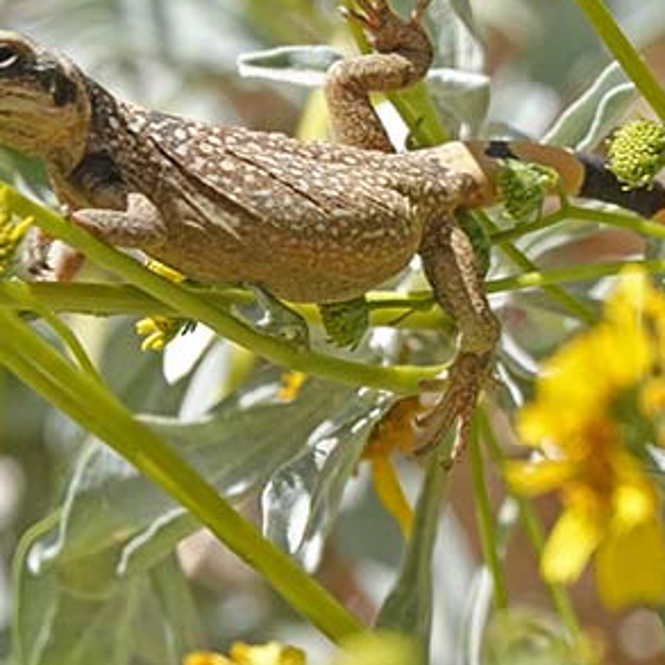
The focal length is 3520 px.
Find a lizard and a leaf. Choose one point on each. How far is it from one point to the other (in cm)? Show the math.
Lizard: at (287, 180), depth: about 47.3 cm
Leaf: at (212, 455), depth: about 51.6 cm
Offset in the image plane: about 4.1 cm
Depth offset = 51.6 - 47.3 = 4.3 cm
Straight-line distance = sqrt(offset in the image plane^2 + depth offset^2) = sqrt(4.1^2 + 4.3^2) = 5.9 cm
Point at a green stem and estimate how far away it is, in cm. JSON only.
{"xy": [155, 282], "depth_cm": 43.5}
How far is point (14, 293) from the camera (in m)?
0.436
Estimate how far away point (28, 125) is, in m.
0.471
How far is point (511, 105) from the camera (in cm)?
67.2
